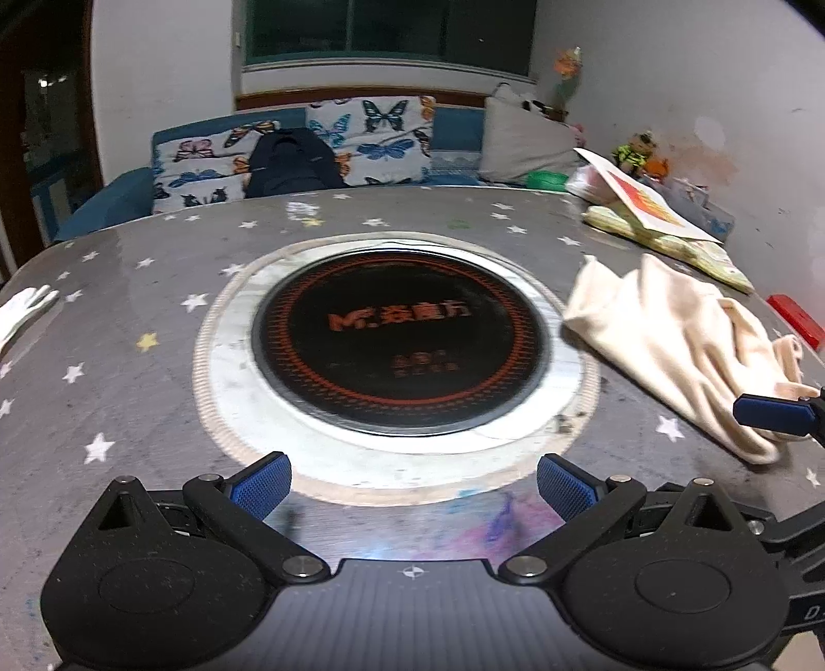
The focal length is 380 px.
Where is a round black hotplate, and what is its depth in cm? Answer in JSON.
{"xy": [388, 341], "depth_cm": 28.0}
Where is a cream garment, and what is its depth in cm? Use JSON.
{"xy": [689, 343], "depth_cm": 25.1}
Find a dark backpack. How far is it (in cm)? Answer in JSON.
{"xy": [290, 159], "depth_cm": 130.5}
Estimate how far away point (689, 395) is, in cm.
22.8
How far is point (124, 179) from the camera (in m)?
1.16
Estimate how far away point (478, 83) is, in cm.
207.7
